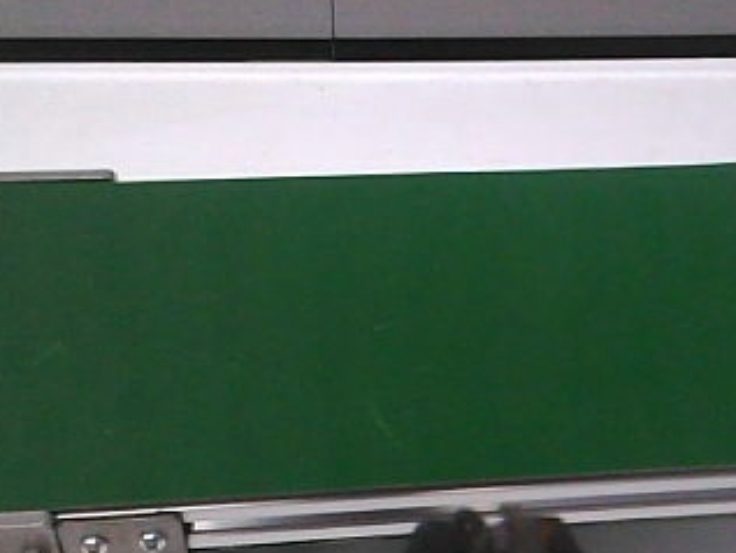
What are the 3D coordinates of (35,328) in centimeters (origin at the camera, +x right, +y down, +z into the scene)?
(-10.5, 1.7, 37.6)

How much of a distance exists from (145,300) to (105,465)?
0.069 metres

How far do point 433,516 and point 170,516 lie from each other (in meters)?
0.073

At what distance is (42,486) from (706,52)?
0.450m

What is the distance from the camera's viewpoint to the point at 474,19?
618 millimetres

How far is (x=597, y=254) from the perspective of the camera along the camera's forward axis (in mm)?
398

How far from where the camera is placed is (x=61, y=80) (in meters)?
0.605

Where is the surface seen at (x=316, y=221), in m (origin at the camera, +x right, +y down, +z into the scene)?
(-0.018, -0.019, 0.414)

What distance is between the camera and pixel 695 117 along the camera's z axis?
58.0 centimetres

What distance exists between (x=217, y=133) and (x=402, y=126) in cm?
9.1

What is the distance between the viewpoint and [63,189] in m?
0.429

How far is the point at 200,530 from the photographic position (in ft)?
1.077

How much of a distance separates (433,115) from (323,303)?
0.742ft

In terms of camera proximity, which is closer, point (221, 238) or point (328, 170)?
point (221, 238)

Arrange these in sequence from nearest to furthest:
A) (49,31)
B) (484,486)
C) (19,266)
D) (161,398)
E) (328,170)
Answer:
(484,486) → (161,398) → (19,266) → (328,170) → (49,31)

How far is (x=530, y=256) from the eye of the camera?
15.66 inches

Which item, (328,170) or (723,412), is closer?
(723,412)

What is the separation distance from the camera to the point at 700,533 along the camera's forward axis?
391mm

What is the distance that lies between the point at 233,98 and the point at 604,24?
204 mm

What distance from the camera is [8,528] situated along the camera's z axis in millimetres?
317

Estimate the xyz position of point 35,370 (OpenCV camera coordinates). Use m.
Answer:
(-0.101, 0.029, 0.362)

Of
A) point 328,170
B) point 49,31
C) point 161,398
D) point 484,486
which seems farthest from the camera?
point 49,31

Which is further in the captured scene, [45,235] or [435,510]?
[45,235]
